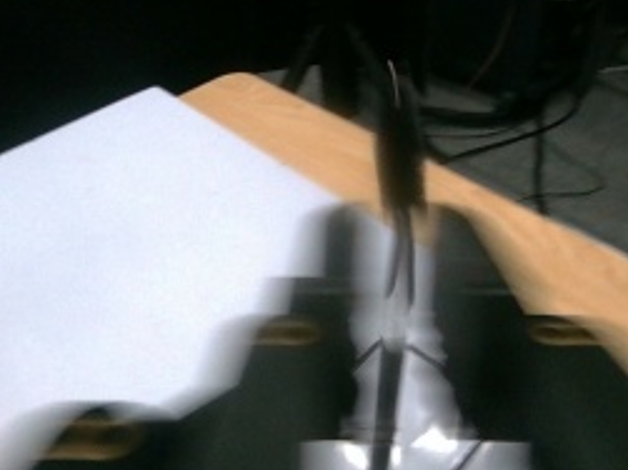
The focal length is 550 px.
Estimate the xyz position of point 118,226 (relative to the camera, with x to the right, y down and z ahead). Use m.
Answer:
(-0.137, -0.006, 0.390)

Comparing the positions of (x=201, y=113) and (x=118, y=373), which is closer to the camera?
(x=118, y=373)

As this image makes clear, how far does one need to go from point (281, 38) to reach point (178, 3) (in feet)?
1.09

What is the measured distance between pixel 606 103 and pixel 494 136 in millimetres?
385

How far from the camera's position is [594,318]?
0.31 meters

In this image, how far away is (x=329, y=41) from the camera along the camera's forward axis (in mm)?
1420

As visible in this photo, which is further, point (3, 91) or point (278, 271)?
point (3, 91)

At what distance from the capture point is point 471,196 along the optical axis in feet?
1.34

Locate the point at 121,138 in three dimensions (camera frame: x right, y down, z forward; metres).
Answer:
(-0.166, -0.083, 0.476)

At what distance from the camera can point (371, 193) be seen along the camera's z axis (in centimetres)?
41.8

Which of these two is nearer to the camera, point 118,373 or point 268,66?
point 118,373

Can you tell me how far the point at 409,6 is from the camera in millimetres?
1336

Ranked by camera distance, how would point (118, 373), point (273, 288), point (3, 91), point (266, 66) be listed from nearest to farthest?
point (118, 373) → point (273, 288) → point (3, 91) → point (266, 66)

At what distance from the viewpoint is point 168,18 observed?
45.55 inches

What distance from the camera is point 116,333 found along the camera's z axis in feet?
1.06

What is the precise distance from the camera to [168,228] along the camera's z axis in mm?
384

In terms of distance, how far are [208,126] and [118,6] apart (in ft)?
2.42

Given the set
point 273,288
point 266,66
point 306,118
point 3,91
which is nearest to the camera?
point 273,288

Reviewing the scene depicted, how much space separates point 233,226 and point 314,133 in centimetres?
14.8

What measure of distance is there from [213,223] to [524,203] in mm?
1072

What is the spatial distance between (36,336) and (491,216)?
1.007ft

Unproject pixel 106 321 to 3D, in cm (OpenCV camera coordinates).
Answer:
(-12.3, 5.1, 32.9)

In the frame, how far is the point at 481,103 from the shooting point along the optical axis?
1581 millimetres
